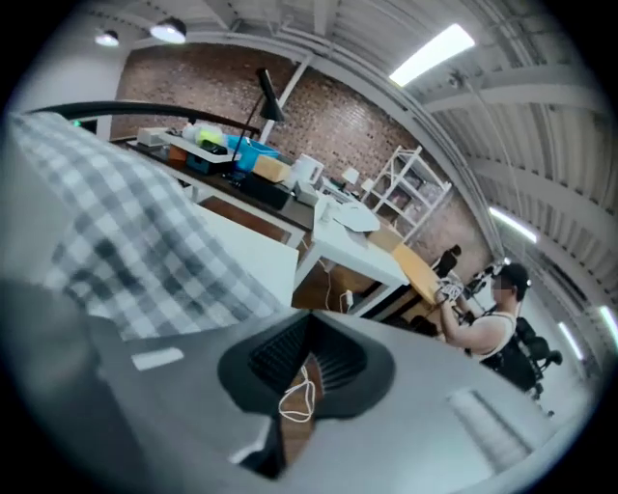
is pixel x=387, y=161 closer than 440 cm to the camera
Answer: Yes.
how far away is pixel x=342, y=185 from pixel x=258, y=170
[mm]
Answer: 1645
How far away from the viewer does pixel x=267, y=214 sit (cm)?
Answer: 60
